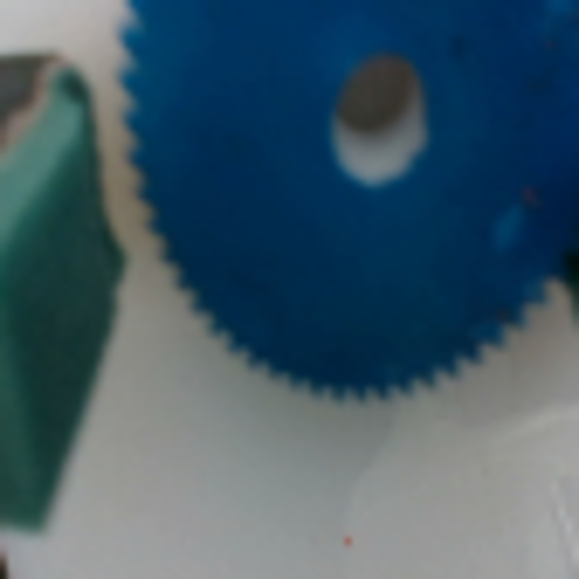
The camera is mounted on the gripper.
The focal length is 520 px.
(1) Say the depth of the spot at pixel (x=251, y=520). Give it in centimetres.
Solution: It's about 36.3cm away.
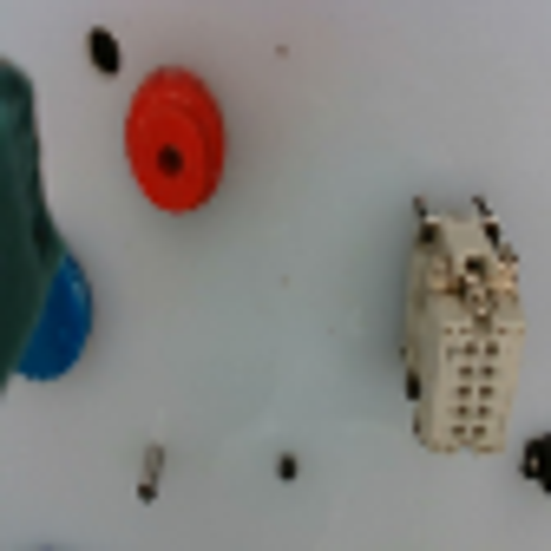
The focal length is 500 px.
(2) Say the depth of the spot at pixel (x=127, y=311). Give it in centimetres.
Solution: It's about 32.6cm away.
